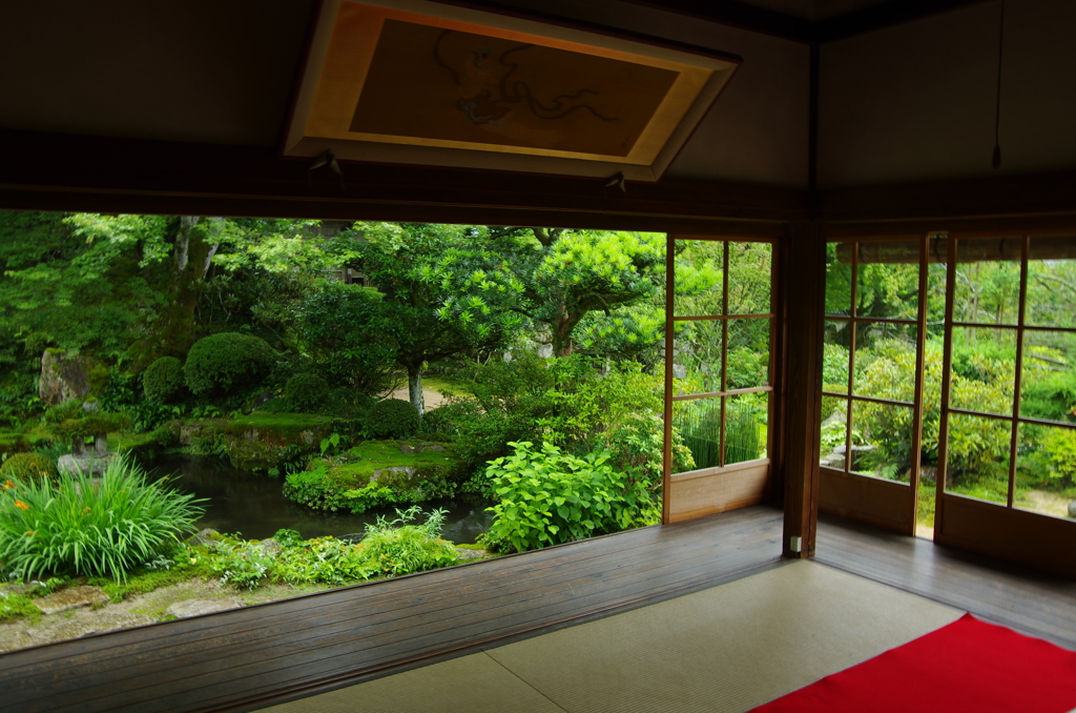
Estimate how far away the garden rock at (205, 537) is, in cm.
615.0
